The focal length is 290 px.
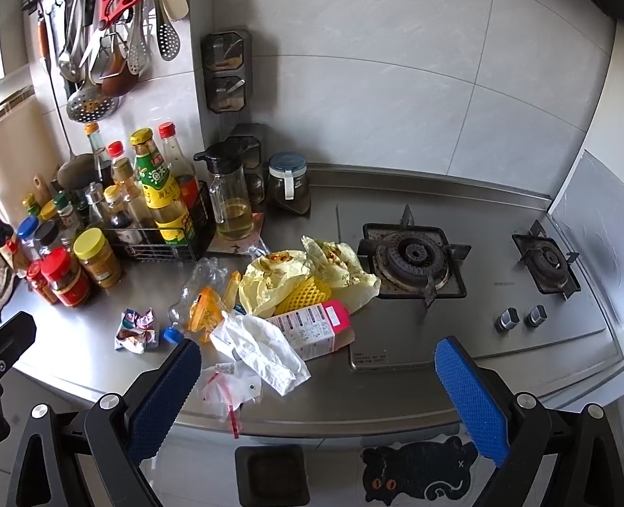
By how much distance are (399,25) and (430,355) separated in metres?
0.648

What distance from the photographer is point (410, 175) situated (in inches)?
28.21

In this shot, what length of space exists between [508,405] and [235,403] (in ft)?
1.244

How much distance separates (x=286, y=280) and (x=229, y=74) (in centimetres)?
40.7

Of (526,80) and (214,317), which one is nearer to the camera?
(214,317)

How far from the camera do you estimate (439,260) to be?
0.535m

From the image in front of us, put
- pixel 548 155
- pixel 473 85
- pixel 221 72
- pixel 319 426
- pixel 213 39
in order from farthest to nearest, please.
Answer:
pixel 548 155, pixel 473 85, pixel 221 72, pixel 213 39, pixel 319 426

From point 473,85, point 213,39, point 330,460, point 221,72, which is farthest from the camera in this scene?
point 330,460

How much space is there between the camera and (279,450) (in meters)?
0.698

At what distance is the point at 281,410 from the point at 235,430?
0.074 metres

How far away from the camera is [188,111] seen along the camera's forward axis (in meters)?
0.475

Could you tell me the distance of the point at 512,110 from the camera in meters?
0.558

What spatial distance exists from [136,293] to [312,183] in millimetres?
498

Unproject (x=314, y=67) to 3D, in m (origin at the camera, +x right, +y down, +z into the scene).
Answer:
(0.004, -0.402, 0.532)

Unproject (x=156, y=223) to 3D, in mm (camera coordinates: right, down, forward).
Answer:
(-302, -60, 501)

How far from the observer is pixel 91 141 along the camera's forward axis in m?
0.415

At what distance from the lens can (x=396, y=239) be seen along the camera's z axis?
568mm

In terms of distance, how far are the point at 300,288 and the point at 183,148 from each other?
15.08 inches

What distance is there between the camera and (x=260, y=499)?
0.576 m

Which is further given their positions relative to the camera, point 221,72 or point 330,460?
point 330,460

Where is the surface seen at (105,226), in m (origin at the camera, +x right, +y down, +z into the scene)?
(-0.419, -0.057, 0.476)

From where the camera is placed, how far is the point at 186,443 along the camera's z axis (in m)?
0.930

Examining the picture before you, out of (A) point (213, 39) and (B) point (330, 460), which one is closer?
(A) point (213, 39)
